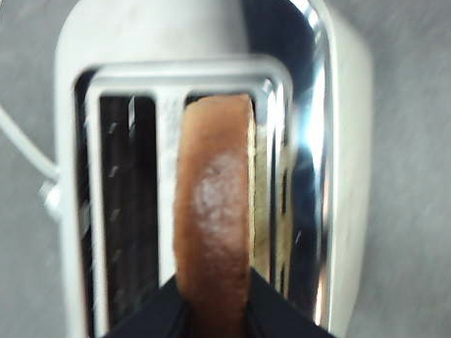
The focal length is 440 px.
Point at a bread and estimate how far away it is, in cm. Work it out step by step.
Position in the image: (214, 225)
Edge pixels: (174, 251), (250, 254)
Size in the image = sqrt((250 - 174)**2 + (254 - 251)**2) = 76 px
Real size ~ 1.6 cm
Depth = focal length * real size / size in the image = 440 * 1.6 / 76 = 9.3 cm
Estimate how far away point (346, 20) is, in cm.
34.9
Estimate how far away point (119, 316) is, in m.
0.270
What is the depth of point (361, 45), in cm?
31.7
